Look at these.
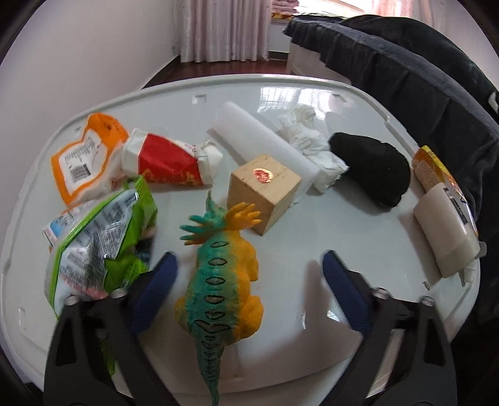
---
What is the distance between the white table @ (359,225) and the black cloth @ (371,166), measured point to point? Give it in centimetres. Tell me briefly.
Looks like 4.9 centimetres.
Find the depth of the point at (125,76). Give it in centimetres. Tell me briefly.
Estimated at 68.1 centimetres.
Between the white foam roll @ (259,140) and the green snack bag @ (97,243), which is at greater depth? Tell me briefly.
The white foam roll, by depth.
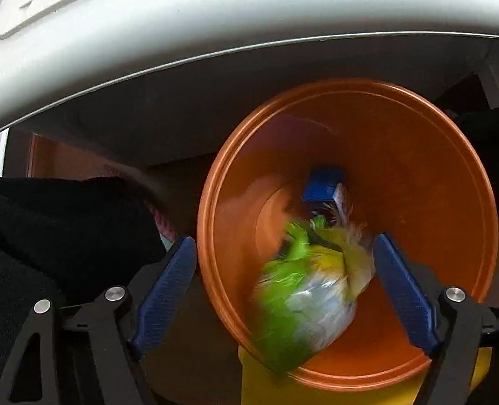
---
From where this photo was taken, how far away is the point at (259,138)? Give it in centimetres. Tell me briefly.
The camera is 21.1 centimetres from the point at (259,138).
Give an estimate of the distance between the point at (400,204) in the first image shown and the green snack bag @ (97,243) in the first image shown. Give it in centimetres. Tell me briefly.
Best guess: 24.3 centimetres.
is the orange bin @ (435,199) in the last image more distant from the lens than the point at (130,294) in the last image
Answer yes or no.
yes
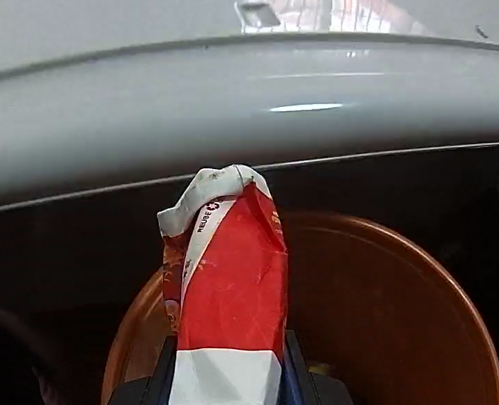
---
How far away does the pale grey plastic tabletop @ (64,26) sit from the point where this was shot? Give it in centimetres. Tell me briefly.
20.7 centimetres or so.
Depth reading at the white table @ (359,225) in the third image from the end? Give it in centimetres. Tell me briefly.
13.8 centimetres or so.
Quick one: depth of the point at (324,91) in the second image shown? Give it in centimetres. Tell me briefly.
That's 18.8 centimetres.
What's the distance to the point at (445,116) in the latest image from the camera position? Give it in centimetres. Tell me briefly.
The point at (445,116) in the latest image sits about 20.2 centimetres away.
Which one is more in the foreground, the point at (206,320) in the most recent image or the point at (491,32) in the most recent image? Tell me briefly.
The nearer one is the point at (206,320) in the most recent image.
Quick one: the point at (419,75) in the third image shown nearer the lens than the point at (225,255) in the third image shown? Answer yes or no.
no
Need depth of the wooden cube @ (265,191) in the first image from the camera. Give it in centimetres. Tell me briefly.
Maybe 11.1 centimetres.
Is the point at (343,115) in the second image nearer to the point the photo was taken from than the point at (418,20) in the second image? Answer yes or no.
no
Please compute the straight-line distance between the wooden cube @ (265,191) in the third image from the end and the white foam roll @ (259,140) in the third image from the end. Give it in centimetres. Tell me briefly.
About 6.2 centimetres apart.
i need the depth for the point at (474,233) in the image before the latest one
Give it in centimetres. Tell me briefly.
The depth is 18.6 centimetres.
